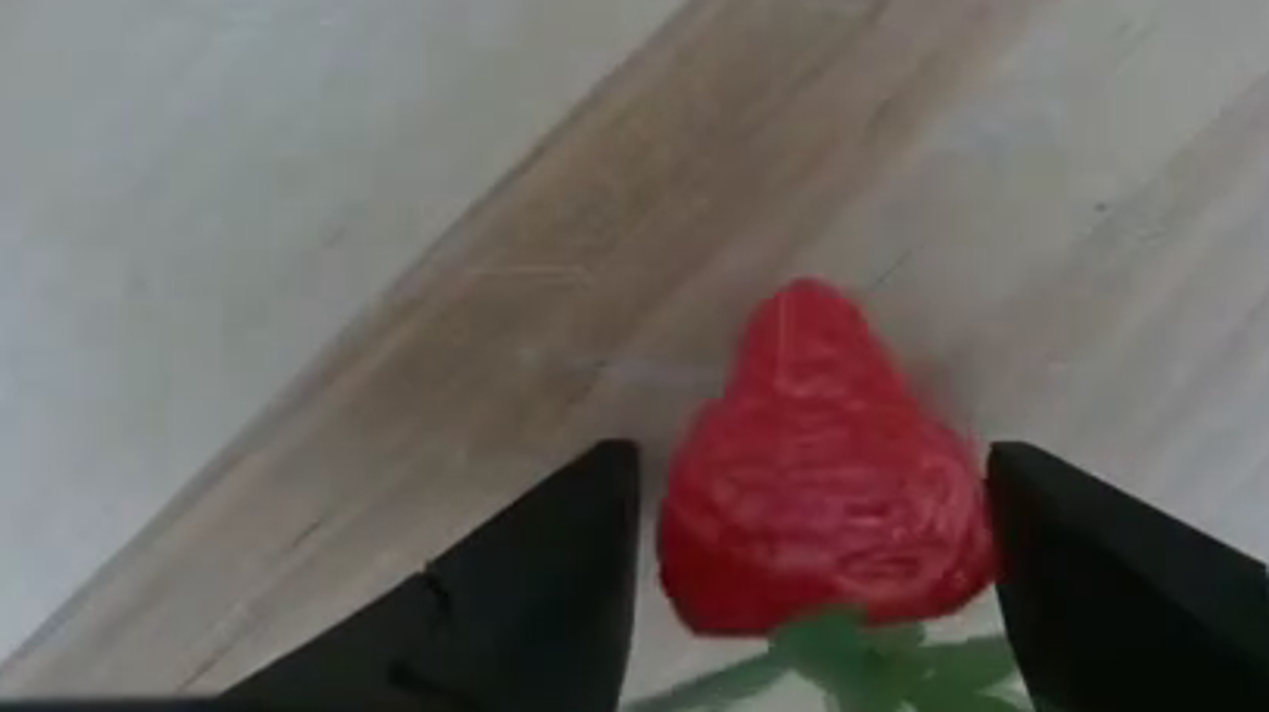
Check whether the width of the red strawberry at (825, 514) is under 40 mm.
Answer: Yes.
Give the depth of the red strawberry at (825, 514) relative to the camera.
Answer: 77 mm.
